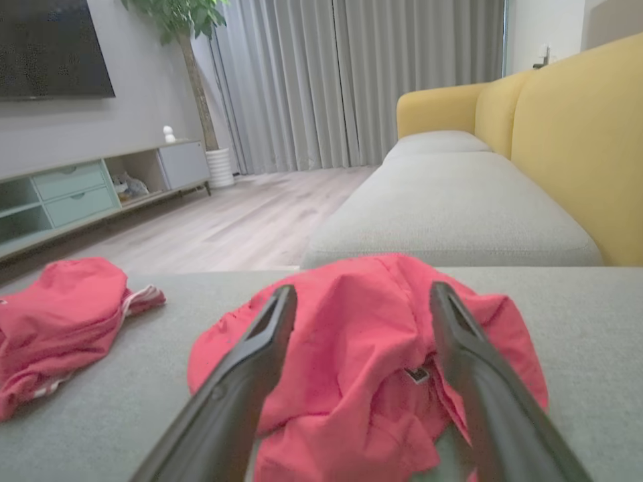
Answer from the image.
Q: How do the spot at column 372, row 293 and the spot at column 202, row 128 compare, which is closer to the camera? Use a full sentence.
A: From the camera's viewpoint, the closer of the spot at column 372, row 293 and the spot at column 202, row 128 is the spot at column 372, row 293.
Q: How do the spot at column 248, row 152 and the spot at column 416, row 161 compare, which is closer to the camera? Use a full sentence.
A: From the camera's viewpoint, the closer of the spot at column 248, row 152 and the spot at column 416, row 161 is the spot at column 416, row 161.
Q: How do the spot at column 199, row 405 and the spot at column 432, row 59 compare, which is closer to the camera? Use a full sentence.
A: From the camera's viewpoint, the closer of the spot at column 199, row 405 and the spot at column 432, row 59 is the spot at column 199, row 405.
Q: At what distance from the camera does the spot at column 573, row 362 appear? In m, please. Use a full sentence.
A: The spot at column 573, row 362 lies at roughly 0.22 m from the camera.
